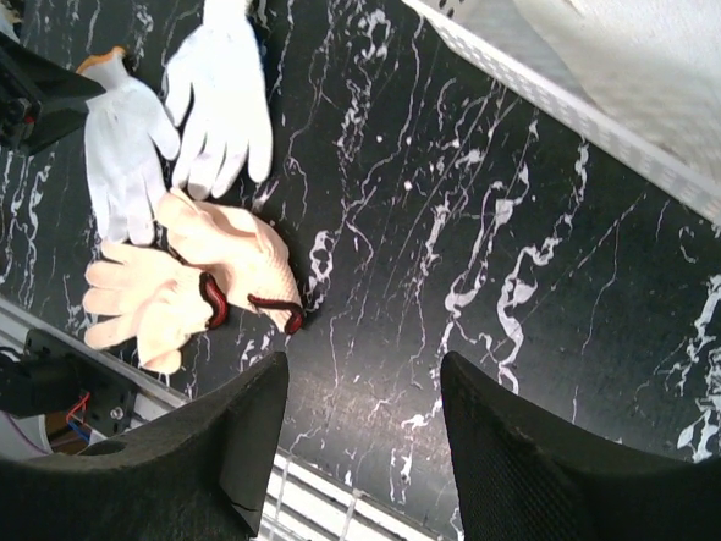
- axial distance tip to the white glove at (215, 67): 39.2 cm
- the white glove at (215, 67) sideways distance from gripper: 15.2 cm left
